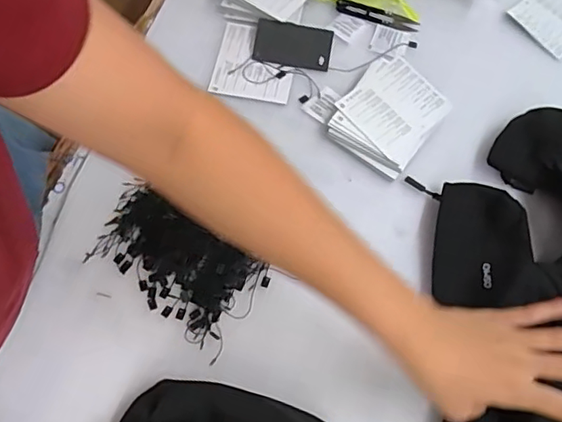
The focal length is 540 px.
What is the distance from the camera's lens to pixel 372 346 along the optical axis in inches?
19.62

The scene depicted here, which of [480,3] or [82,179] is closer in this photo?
[82,179]

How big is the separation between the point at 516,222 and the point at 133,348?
38.6 cm

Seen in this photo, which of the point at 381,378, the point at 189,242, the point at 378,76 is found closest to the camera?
the point at 381,378

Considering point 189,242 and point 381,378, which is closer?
point 381,378

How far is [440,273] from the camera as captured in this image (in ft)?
1.732

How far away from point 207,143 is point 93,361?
0.290 metres

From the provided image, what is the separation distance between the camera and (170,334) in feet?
1.719

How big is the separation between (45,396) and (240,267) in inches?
7.98

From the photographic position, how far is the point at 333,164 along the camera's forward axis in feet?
1.929

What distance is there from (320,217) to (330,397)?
208mm

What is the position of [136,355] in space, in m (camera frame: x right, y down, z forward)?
(-0.131, 0.132, 0.520)

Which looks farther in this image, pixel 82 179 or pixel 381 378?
pixel 82 179

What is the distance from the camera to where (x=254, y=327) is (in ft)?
1.716

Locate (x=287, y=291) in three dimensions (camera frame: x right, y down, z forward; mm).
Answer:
(7, 79, 536)

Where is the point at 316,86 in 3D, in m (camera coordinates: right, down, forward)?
(0.042, -0.145, 0.622)

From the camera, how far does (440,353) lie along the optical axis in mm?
378

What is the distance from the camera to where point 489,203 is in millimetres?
533

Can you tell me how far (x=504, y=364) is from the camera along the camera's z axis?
0.377 m

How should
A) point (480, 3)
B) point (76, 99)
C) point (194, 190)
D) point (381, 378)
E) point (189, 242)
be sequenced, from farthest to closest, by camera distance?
point (480, 3)
point (189, 242)
point (381, 378)
point (194, 190)
point (76, 99)

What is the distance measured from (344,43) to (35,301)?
17.24 inches

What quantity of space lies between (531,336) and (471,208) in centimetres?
17.5

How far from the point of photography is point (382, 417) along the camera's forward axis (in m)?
0.468
